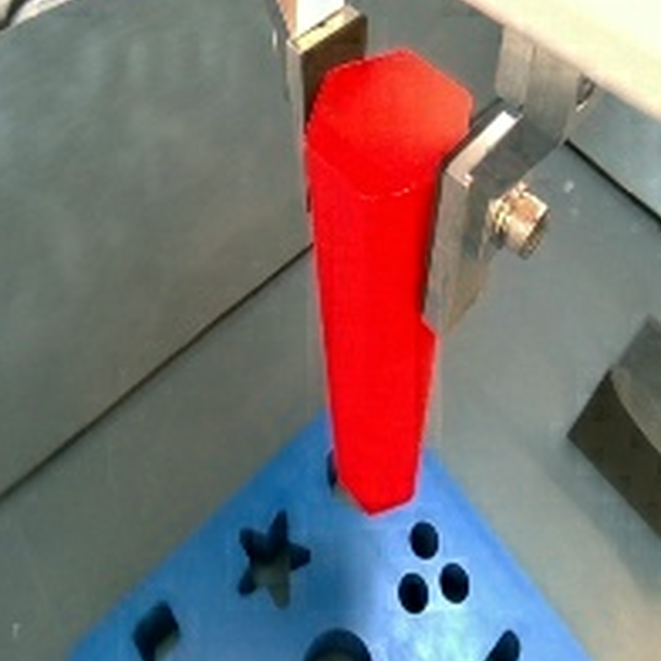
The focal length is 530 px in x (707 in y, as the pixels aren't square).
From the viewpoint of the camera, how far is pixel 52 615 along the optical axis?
13.84 inches

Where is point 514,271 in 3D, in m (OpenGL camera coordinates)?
(0.175, 0.042, -0.496)

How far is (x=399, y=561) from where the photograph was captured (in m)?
0.323

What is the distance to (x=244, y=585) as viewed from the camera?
323mm

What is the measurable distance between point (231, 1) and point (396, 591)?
35.4 centimetres

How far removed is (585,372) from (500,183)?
1.245 ft

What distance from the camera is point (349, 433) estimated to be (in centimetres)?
20.3

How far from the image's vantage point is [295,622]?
30.6 centimetres

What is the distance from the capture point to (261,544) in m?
0.343

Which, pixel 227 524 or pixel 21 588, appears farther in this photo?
pixel 21 588

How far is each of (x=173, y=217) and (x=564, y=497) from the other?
13.62 inches

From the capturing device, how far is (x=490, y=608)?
311 mm

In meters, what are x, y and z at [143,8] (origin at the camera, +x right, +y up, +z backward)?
(-0.137, 0.177, -0.393)

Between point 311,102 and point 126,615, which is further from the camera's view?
point 126,615

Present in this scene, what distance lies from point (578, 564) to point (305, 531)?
0.203 metres

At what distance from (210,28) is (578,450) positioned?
0.385 m

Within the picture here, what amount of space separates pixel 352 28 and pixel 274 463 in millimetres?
246

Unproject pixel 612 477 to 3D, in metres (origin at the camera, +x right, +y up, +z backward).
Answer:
(0.218, -0.085, -0.397)

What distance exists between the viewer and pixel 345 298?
15.2 centimetres

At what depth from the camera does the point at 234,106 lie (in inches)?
17.25

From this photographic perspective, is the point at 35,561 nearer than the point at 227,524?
No

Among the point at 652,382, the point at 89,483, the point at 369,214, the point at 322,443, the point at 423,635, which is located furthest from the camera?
the point at 652,382

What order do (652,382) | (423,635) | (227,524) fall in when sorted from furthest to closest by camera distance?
(652,382) → (227,524) → (423,635)
